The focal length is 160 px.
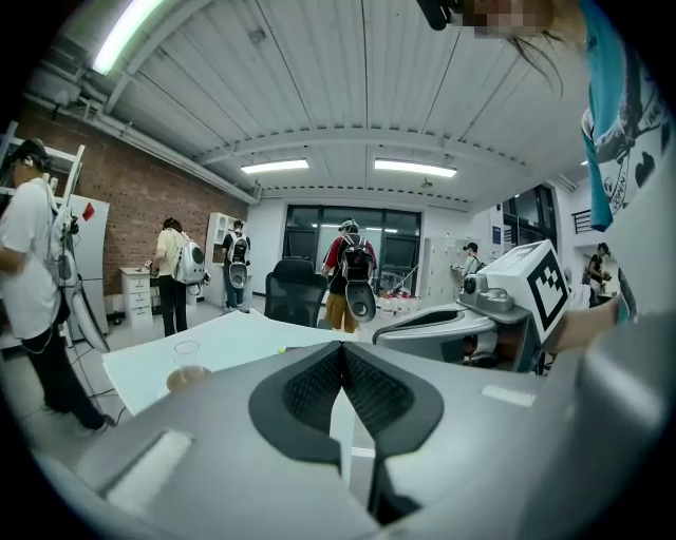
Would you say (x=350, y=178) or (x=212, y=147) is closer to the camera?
(x=212, y=147)

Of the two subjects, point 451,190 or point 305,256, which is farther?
point 305,256

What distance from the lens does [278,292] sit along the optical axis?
122.2 cm

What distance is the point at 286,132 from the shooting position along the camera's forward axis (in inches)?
71.78

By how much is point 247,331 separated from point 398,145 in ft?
7.95

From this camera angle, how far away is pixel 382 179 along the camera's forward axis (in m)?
3.03

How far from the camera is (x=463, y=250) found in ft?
9.57

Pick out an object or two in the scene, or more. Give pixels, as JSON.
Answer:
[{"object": "glass", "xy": [189, 367]}]

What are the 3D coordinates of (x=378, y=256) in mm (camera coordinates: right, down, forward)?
(983, -217, 3969)

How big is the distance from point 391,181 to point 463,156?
1632 millimetres

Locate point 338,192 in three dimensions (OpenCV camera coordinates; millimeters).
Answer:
(-35, -1740, 3588)

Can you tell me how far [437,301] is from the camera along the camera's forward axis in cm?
304.3

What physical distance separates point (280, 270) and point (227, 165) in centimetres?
297.2

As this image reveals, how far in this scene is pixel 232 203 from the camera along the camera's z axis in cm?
335.1

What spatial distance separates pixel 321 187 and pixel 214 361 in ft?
12.84

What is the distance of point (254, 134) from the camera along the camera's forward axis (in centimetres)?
179.8

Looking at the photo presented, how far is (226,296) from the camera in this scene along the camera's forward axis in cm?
275.3

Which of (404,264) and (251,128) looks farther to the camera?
(404,264)
